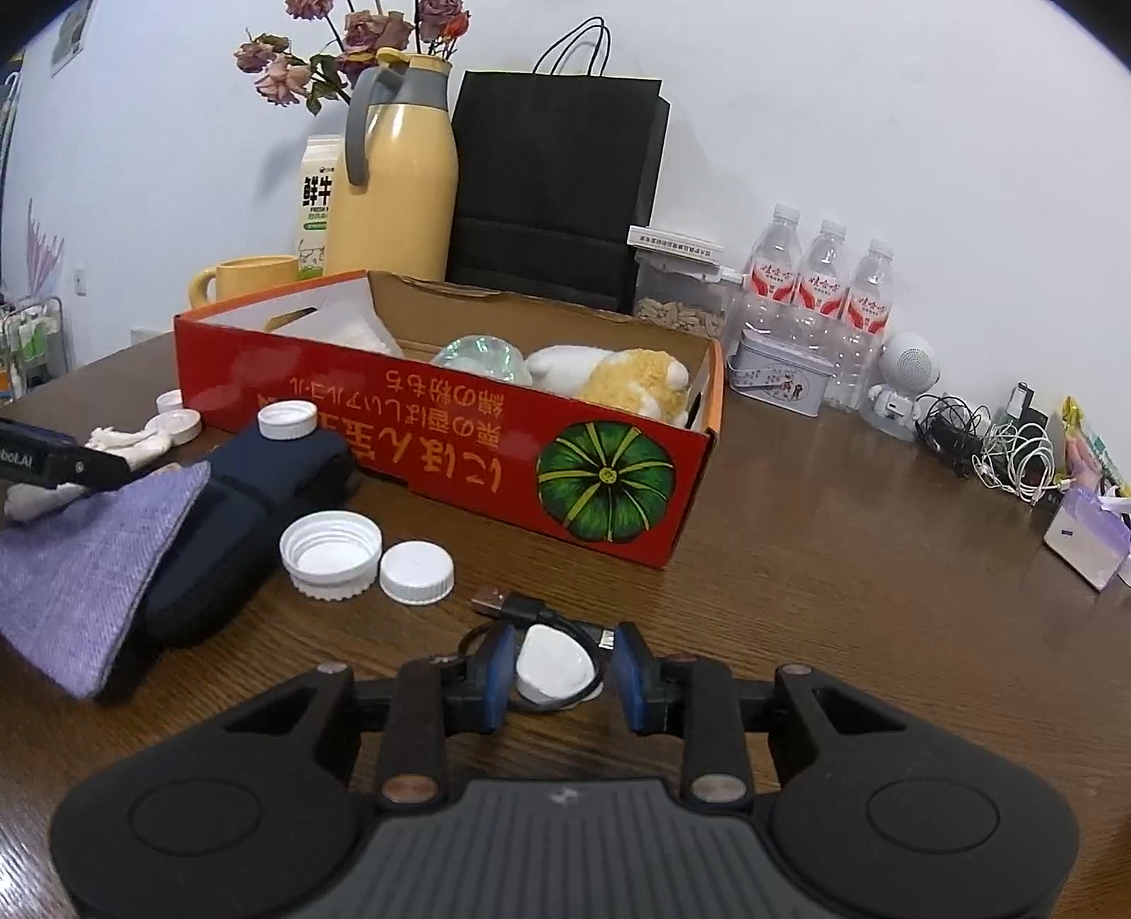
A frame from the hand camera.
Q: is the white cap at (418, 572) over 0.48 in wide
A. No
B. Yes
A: B
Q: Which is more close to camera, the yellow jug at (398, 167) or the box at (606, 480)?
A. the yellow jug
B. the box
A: B
